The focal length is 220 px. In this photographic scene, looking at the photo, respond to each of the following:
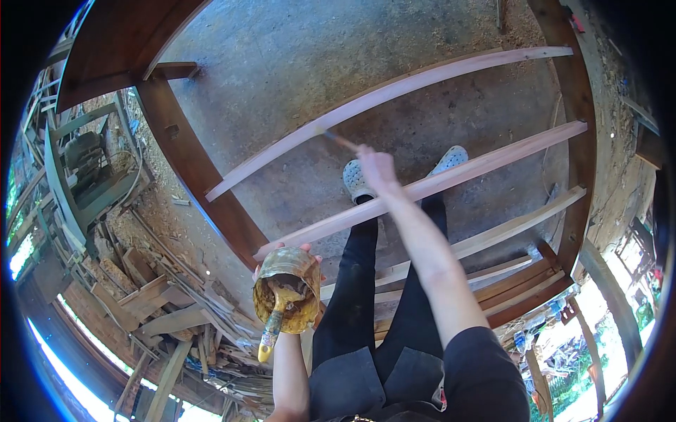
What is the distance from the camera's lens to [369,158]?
0.531 meters

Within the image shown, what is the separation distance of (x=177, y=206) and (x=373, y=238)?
4.447 ft

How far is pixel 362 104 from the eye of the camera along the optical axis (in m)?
0.524

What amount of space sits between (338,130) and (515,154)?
75.3 centimetres

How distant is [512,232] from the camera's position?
0.684m

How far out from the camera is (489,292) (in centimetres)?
106.9

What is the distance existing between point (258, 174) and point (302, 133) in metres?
0.586

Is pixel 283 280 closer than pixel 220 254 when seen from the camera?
Yes

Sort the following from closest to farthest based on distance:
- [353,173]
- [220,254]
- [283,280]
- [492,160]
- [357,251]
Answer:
[283,280] → [492,160] → [357,251] → [353,173] → [220,254]

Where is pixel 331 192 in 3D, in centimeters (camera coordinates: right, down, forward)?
(-3.7, -13.1, 109.0)

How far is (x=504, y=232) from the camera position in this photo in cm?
69.7

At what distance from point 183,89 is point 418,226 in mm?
1327

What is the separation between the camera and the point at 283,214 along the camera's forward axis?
1195 millimetres

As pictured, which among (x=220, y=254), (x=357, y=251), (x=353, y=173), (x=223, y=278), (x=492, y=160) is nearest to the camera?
(x=492, y=160)

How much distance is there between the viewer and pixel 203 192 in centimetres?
73.0

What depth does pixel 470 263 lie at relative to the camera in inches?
49.46

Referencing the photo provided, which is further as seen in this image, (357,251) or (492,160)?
(357,251)

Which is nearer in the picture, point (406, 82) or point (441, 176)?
point (406, 82)

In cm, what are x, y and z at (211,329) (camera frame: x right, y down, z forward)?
(-158.5, 138.9, 210.5)

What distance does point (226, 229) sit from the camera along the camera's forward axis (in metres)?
0.795

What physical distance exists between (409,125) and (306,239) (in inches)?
25.84

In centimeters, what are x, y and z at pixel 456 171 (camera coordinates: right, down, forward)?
(37.1, -14.8, 59.8)

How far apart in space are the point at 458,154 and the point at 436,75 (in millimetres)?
457
